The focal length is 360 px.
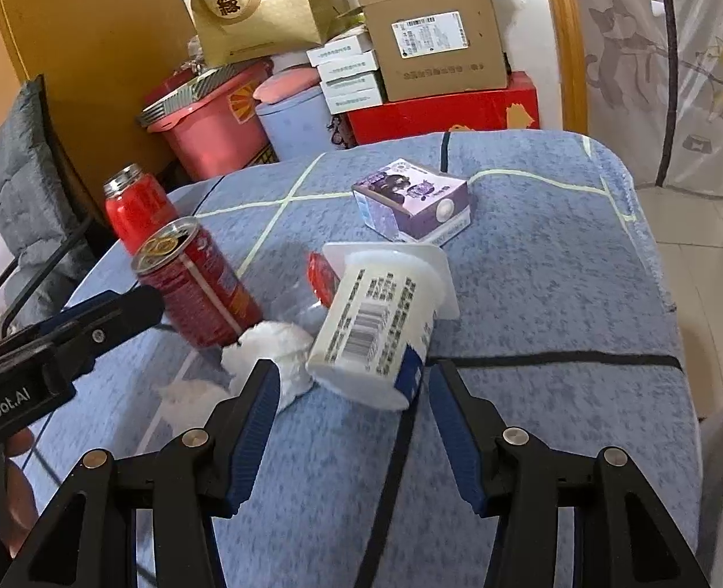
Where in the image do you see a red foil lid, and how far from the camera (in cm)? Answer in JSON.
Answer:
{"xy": [320, 274], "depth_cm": 18.9}

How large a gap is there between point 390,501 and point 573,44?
861 millimetres

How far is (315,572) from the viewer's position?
0.114m

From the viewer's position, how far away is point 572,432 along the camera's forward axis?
0.123 meters

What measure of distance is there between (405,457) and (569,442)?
72 mm

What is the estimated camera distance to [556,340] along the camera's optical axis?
155mm

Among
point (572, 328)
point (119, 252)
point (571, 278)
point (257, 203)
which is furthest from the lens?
point (119, 252)

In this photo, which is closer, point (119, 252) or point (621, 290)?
point (621, 290)

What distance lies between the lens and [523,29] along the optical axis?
1.816ft

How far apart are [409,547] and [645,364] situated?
136 mm

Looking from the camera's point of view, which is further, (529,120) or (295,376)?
(529,120)

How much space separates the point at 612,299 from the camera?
16.1cm

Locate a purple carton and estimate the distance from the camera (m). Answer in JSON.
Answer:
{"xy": [412, 204], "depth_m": 0.214}

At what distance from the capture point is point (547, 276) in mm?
183

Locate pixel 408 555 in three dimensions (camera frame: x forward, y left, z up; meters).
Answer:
(0.112, -0.019, -0.104)

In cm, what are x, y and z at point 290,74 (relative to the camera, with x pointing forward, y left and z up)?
(67.7, 15.7, 49.0)

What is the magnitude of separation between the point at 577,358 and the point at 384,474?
103 millimetres

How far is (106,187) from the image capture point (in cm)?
33.1

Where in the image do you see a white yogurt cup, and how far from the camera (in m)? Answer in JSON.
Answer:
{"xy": [377, 319], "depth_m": 0.142}

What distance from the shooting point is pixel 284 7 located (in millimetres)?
492
